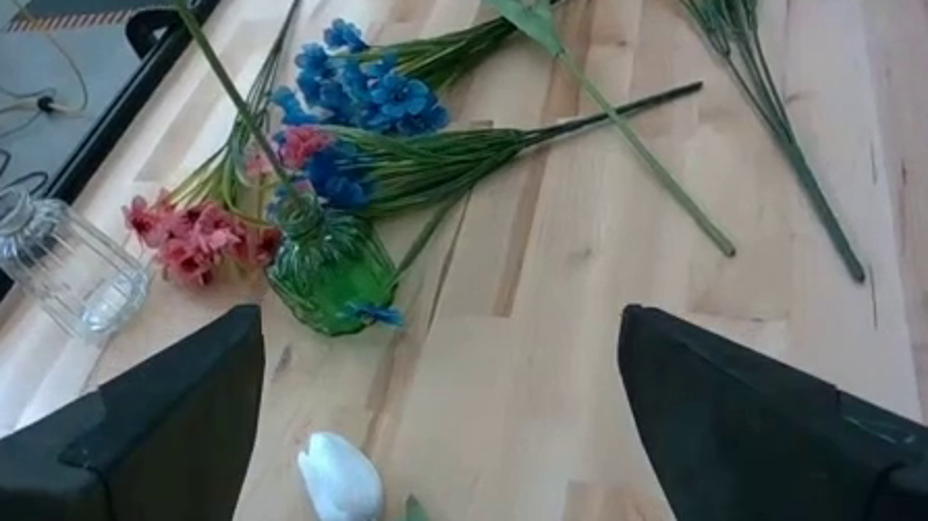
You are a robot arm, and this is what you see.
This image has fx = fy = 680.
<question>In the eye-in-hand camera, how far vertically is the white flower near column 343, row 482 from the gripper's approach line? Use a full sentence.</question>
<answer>In the eye-in-hand camera, the up/down gap between the gripper's aim and the white flower near column 343, row 482 is 0.160 m down.</answer>
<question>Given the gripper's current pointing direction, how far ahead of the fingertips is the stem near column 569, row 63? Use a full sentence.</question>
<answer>Measured along the approach axis, the fingertips are short of the stem near column 569, row 63 by 0.387 m.</answer>
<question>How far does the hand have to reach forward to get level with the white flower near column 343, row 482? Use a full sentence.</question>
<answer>Along where the gripper points, the separation between its tips and the white flower near column 343, row 482 is 0.146 m.</answer>
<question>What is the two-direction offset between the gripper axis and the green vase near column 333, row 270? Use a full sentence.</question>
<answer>It's 0.039 m to the left and 0.101 m down in the gripper's frame.</answer>
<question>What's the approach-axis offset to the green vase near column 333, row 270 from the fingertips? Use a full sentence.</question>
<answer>To be level with the green vase near column 333, row 270, the gripper must still advance 0.245 m.</answer>
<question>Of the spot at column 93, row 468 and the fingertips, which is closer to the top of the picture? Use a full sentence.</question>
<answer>The fingertips are nearer the top of the picture than the spot at column 93, row 468.</answer>
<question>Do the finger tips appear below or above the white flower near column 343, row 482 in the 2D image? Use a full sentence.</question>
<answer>In the 2D image, the finger tips are above the white flower near column 343, row 482.</answer>
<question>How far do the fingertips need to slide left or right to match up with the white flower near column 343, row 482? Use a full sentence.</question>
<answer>The side offset from the fingertips to the white flower near column 343, row 482 works out to 0.029 m to the left.</answer>
